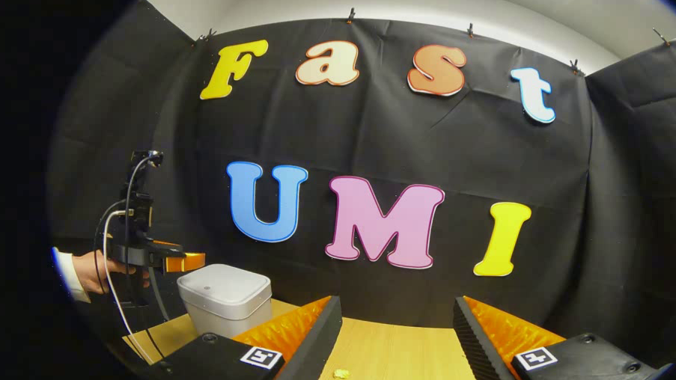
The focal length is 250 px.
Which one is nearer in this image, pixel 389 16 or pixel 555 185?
pixel 555 185

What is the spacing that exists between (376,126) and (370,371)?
86.6 centimetres

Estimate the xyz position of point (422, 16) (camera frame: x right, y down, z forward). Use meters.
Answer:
(0.316, -0.912, 0.766)

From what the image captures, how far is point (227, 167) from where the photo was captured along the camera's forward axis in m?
0.888

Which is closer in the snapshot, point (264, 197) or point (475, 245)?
point (475, 245)

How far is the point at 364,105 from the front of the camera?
74.8 cm

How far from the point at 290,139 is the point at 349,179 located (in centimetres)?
27.1

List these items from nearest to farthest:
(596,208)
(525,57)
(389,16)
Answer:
(596,208), (525,57), (389,16)

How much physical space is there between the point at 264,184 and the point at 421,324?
82.9cm

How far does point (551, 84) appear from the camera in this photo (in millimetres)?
565

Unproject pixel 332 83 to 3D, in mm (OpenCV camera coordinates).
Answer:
(-41, -437, 793)

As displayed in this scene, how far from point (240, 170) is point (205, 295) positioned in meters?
0.556

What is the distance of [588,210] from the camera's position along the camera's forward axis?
19.31 inches

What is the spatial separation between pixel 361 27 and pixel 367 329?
1373 millimetres

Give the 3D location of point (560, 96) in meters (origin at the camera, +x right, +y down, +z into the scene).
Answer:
(0.825, -0.443, 0.549)

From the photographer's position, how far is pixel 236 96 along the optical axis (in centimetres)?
88.1

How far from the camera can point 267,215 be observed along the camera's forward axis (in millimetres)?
851

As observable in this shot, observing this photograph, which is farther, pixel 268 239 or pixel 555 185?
pixel 268 239

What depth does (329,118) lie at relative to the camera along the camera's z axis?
0.786m

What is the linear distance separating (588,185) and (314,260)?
107.3 cm

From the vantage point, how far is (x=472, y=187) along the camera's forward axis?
637mm

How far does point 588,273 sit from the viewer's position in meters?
0.429

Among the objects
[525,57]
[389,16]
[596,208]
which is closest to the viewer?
[596,208]
